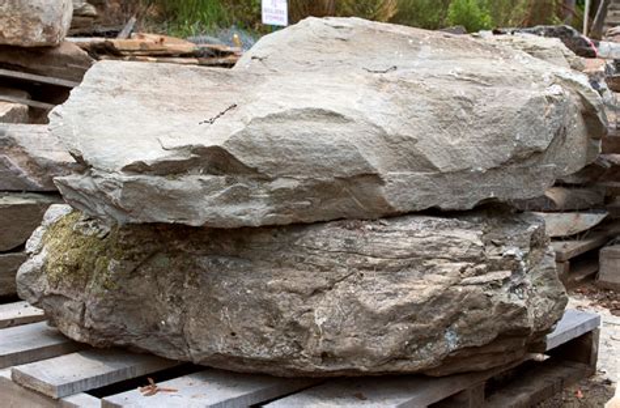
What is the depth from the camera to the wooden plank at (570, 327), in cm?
353.7
